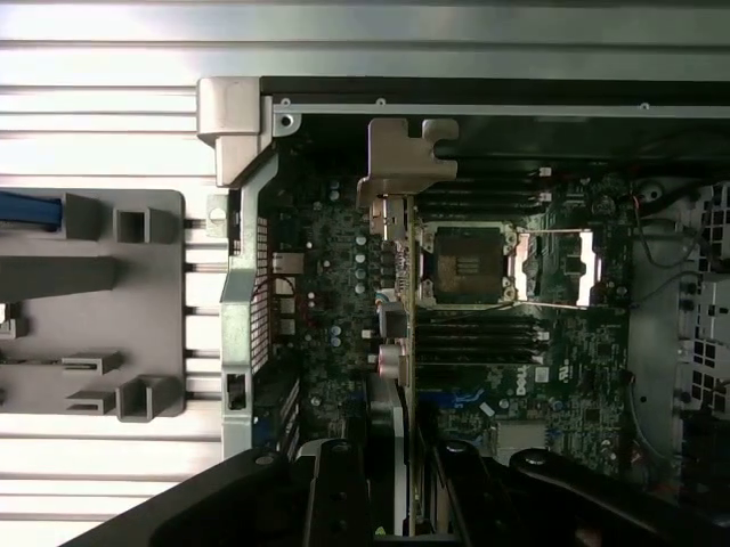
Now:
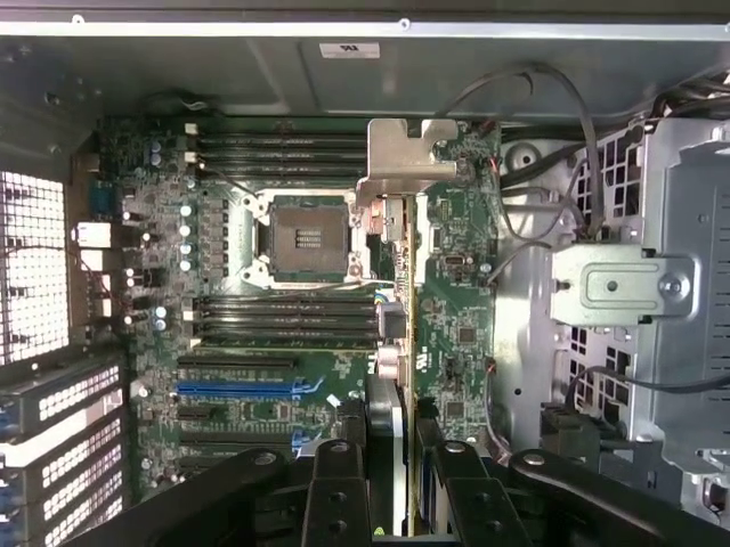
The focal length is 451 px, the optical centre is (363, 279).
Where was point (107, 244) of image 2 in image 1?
[300, 271]
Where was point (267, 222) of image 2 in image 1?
[431, 251]
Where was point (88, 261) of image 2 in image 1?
[281, 286]
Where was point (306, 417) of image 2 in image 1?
[461, 423]
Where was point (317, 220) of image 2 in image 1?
[475, 249]
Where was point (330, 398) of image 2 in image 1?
[482, 405]
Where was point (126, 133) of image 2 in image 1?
[304, 172]
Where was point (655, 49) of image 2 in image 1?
out of view
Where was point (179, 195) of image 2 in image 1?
[352, 226]
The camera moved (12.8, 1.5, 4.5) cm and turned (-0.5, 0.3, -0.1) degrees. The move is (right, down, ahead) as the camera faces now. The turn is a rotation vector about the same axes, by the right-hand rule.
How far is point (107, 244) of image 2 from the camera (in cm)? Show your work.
Match in image 1: (300, 271)
Lens distortion: small
Corrected for the turn = (300, 271) rotated by (0.5, -0.3, 0.1) degrees = (298, 267)
Shift in x = 298 - 107 = 191 px
Pixels from centre = 298 - 363 = -65 px
Depth = (focal length * move right - pixels from centre * move ahead) / shift = (451 * 12.8 - (-65) * 4.5) / 191 = (5772.8 - (-292.5)) / 191 = 6065.3 / 191 = 31.8 cm
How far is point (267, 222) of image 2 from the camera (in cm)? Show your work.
Match in image 1: (431, 251)
Lens distortion: small
Corrected for the turn = (431, 251) rotated by (0.5, -0.3, 0.1) degrees = (429, 247)
Shift in x = 429 - 267 = 162 px
Pixels from centre = 429 - 363 = 66 px
Depth = (focal length * move right - pixels from centre * move ahead) / shift = (451 * 12.8 - 66 * 4.5) / 162 = (5772.8 - 297) / 162 = 5475.8 / 162 = 33.8 cm
